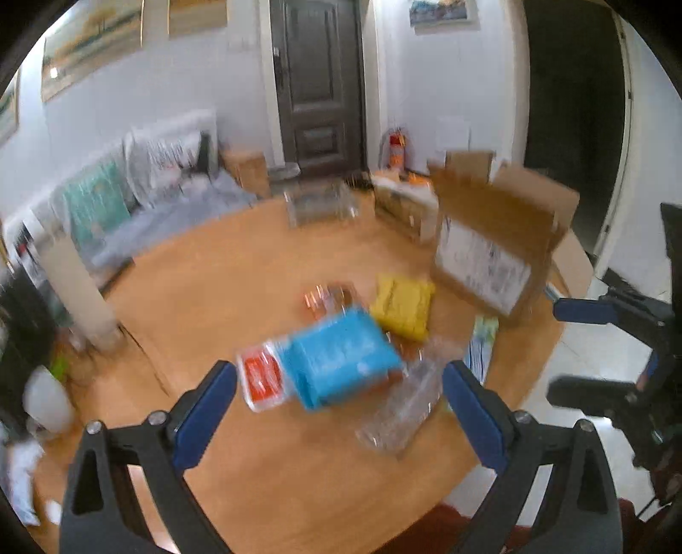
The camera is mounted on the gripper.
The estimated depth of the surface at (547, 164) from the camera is 212 centimetres.
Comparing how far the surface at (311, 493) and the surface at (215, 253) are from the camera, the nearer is the surface at (311, 493).
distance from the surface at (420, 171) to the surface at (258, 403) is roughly 231 centimetres
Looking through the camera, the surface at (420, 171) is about 207 centimetres away.
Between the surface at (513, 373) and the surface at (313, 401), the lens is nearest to the surface at (313, 401).
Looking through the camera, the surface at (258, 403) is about 24 centimetres away.
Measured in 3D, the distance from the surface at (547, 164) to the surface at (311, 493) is 359 centimetres.
